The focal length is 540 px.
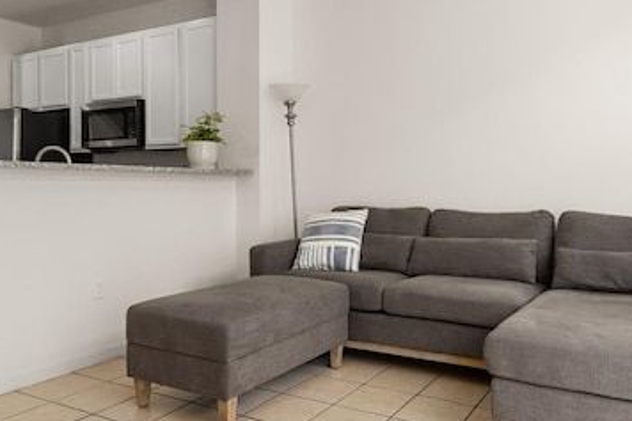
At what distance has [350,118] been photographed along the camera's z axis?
4170mm

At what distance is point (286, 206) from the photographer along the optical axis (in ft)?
14.5

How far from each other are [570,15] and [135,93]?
3593mm

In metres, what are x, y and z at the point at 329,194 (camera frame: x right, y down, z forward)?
(0.12, -0.13, 4.31)

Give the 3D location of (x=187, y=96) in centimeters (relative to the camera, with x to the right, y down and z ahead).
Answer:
(-105, -95, 464)

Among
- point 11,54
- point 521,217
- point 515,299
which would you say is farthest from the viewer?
point 11,54

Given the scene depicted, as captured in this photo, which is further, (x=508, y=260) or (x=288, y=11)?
(x=288, y=11)

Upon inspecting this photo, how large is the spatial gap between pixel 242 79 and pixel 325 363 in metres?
2.22

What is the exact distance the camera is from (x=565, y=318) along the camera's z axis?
6.90 ft

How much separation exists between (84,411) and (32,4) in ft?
14.2

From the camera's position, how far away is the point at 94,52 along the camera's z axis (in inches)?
204

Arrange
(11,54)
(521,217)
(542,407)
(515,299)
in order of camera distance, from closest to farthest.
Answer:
(542,407) < (515,299) < (521,217) < (11,54)

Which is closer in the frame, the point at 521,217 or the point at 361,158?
the point at 521,217

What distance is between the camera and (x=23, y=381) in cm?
302

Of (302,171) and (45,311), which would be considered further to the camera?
(302,171)

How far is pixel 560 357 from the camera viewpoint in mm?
1852

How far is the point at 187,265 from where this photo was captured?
3937mm

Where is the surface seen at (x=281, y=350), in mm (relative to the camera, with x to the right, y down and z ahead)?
(-152, 660, 2600)

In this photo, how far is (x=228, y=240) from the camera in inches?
169

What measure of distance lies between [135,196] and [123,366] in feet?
3.39

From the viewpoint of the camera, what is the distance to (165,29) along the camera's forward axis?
15.6 feet

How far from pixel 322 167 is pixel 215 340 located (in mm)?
2222

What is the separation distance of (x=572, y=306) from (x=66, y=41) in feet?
19.1
